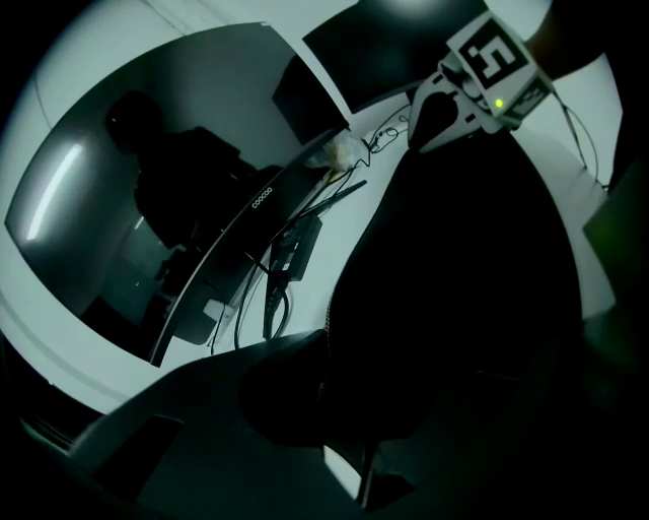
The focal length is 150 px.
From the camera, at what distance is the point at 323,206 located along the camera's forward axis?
1.018 ft

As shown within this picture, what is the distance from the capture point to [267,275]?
0.284 metres

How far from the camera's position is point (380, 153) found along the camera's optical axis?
0.354 metres

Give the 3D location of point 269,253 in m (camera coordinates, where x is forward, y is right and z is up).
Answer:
(0.286, -0.115, 0.010)

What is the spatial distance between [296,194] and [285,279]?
9.38 inches

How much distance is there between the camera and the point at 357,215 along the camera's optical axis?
0.247 meters

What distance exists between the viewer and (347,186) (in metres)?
0.328

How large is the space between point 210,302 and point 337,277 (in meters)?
0.264

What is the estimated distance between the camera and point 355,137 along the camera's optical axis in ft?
1.126

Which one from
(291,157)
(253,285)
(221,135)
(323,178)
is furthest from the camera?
(323,178)

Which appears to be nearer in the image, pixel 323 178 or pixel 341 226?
pixel 341 226

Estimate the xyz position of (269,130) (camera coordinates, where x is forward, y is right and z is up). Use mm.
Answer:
(201, -98, 212)

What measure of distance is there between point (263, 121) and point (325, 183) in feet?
0.771

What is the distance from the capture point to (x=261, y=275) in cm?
29.2

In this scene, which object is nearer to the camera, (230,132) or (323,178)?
(230,132)

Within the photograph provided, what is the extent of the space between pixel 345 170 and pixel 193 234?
37.8 cm

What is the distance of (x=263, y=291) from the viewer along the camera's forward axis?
0.260 meters
